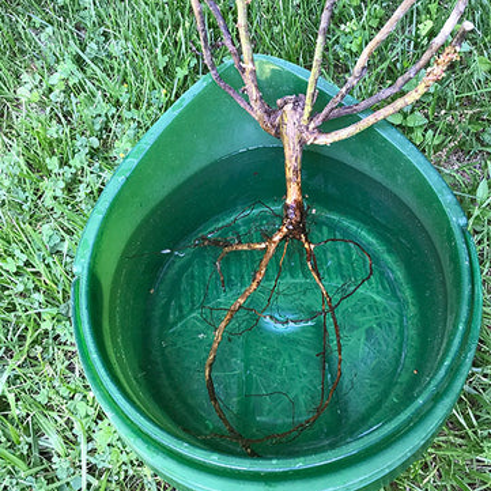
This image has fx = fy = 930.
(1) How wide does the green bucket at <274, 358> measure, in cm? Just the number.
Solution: 31.3
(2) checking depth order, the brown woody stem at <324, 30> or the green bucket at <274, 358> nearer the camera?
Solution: brown woody stem
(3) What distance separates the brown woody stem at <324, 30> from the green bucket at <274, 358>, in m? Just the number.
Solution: 0.273
